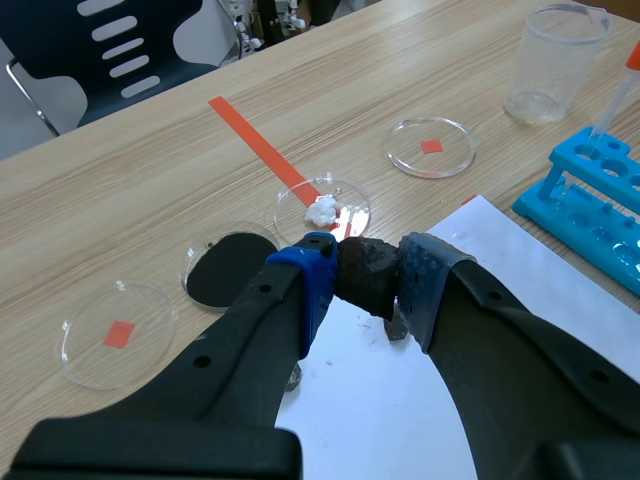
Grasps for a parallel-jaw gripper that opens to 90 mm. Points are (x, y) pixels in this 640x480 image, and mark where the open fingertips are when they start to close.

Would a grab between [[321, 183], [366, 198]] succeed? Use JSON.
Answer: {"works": false, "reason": "misses"}

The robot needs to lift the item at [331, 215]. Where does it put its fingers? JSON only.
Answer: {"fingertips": [[303, 205], [348, 223]]}

